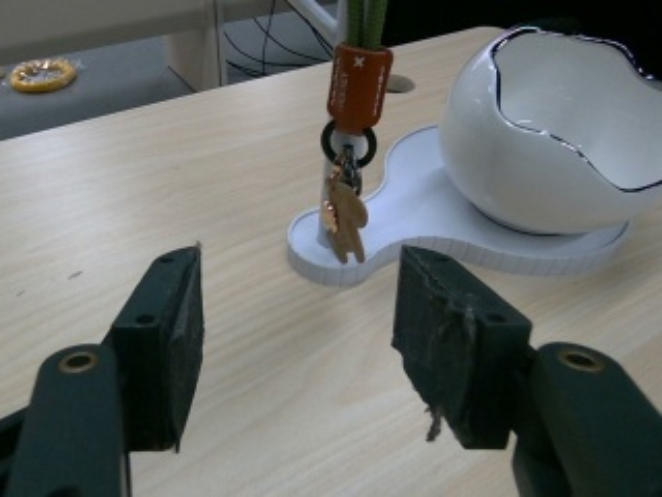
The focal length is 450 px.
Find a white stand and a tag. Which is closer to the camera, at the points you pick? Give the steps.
White stand: at (425, 216), depth ≈ 30.4 cm
Tag: at (360, 67), depth ≈ 19.2 cm
Depths: 19.2 < 30.4
Answer: tag
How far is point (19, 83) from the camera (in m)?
1.90
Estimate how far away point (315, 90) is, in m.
0.48
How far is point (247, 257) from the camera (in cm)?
29.6
